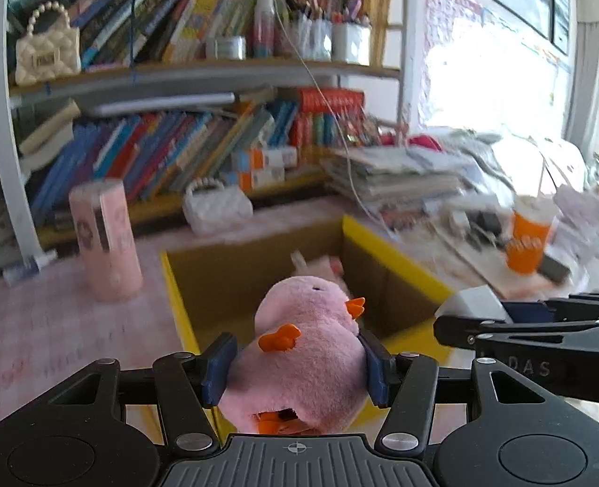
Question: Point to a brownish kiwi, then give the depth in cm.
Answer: No brownish kiwi in view, so I can't say.

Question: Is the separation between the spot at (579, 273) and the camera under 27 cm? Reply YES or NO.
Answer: NO

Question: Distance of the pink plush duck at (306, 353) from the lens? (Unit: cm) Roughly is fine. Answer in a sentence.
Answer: The distance between the lens and the pink plush duck at (306, 353) is 11 cm.

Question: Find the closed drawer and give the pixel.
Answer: I don't see the closed drawer anywhere in the frame.

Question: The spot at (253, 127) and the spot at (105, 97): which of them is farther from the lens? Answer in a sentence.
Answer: Of the pair the spot at (253, 127) and the spot at (105, 97), the one farther out is the spot at (253, 127).

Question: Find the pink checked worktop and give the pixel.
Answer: (37, 329)

